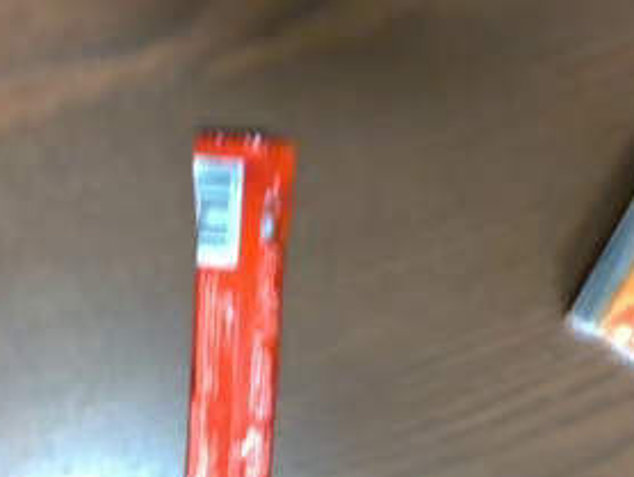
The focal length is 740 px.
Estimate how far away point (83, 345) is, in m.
0.247
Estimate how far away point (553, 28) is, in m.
0.243
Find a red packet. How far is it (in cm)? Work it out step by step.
Position in the image: (242, 165)
Edges: (195, 363), (278, 365)
Span in pixels = √((278 - 195)² + (365 - 363)²) = 83 px
Real span ≈ 2.7 cm
Distance from the camera = focal length × real span / span in pixels = 740 × 2.7 / 83 = 24.1 cm
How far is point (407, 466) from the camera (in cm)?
25.7
